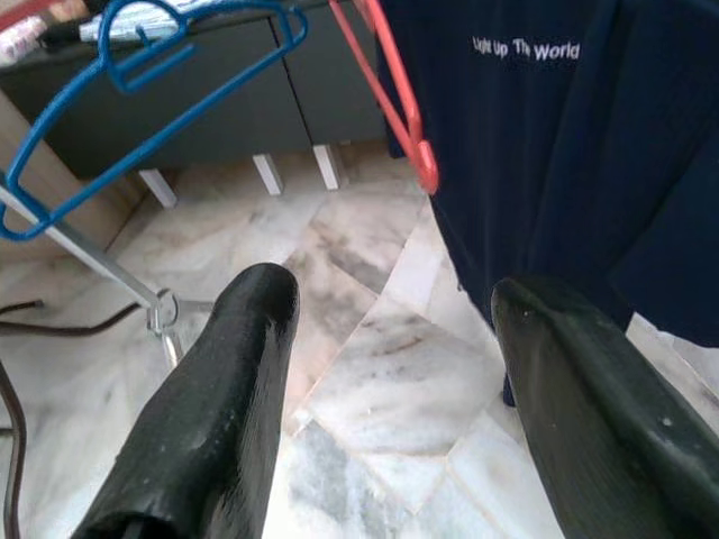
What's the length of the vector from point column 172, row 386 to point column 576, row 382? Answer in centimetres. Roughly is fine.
around 6 cm
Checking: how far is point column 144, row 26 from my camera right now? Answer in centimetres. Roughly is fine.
around 96 cm
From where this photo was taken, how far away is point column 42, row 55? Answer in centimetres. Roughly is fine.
around 112 cm
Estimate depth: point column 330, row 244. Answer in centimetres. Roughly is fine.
around 123 cm
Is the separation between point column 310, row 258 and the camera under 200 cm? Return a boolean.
true
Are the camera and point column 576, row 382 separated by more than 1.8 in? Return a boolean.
true
